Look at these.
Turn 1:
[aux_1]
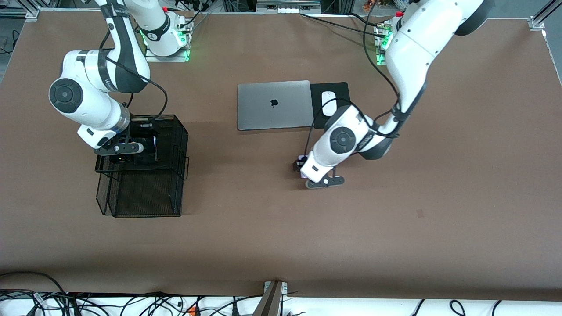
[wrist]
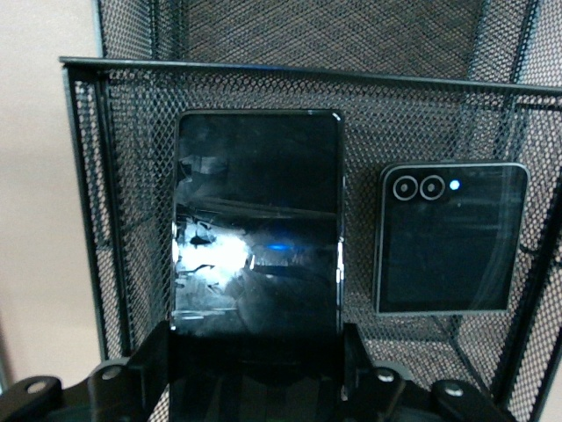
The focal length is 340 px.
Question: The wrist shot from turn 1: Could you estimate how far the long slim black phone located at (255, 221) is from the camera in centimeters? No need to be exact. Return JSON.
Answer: {"answer_cm": 15}

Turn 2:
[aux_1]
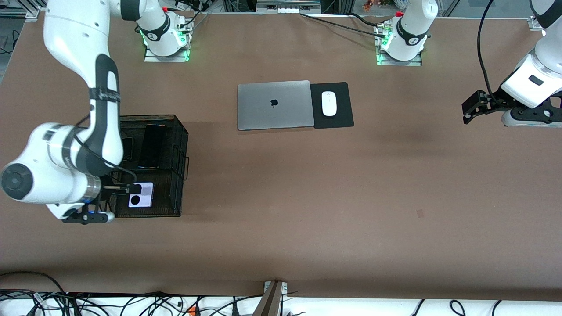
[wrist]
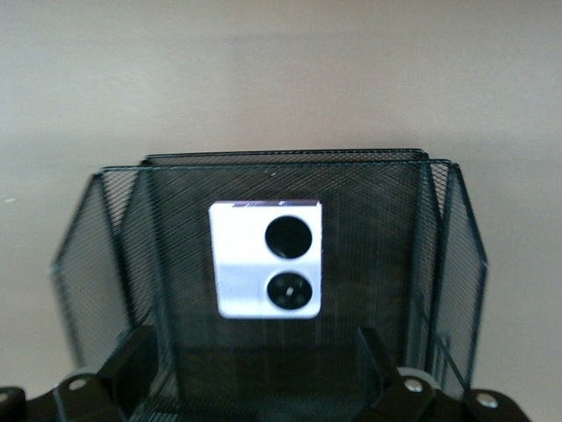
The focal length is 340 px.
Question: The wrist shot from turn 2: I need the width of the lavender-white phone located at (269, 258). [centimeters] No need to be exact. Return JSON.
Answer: {"answer_cm": 7}

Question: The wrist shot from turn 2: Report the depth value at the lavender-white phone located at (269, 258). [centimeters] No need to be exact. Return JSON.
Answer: {"answer_cm": 23}

